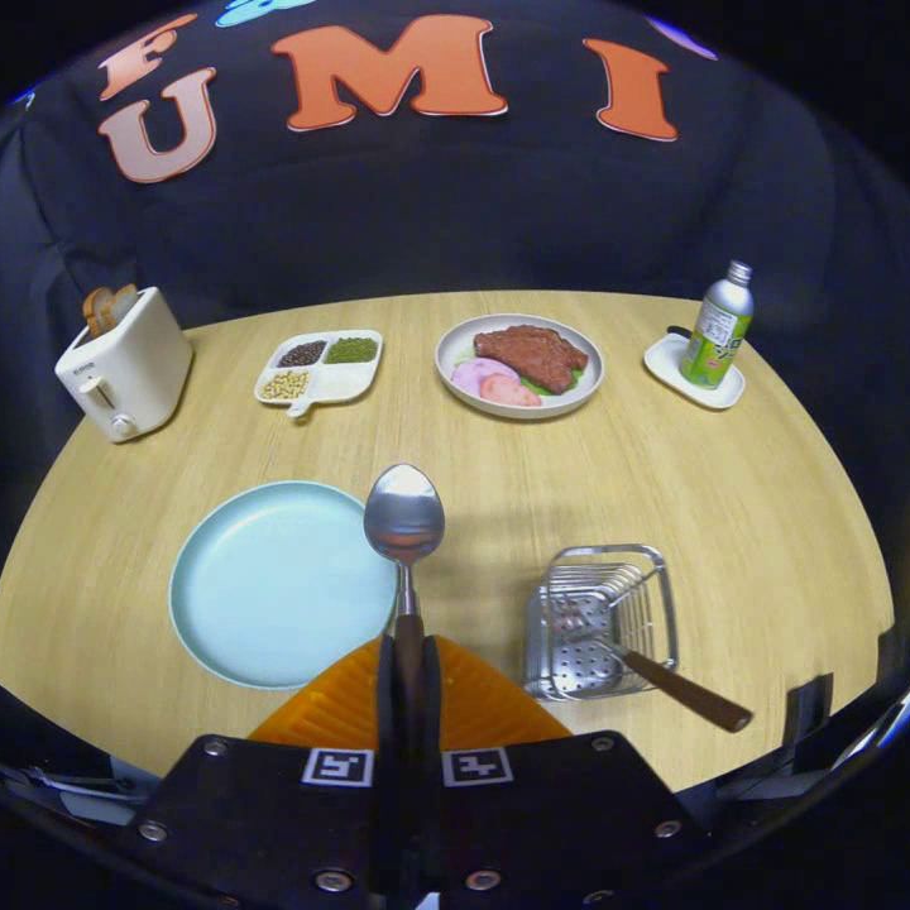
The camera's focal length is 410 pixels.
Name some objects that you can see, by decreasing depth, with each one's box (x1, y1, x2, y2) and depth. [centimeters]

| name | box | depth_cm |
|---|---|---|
| white bowl | [435, 313, 604, 420] | 48.9 |
| white divided dish | [254, 330, 383, 418] | 47.4 |
| white divided dish | [643, 334, 746, 410] | 44.0 |
| brown meat steak | [474, 325, 588, 394] | 43.6 |
| white toaster | [54, 287, 193, 442] | 40.8 |
| light blue plate | [168, 482, 397, 689] | 32.1 |
| green silver bottle | [680, 260, 753, 388] | 30.6 |
| metal wire basket | [523, 545, 677, 701] | 27.1 |

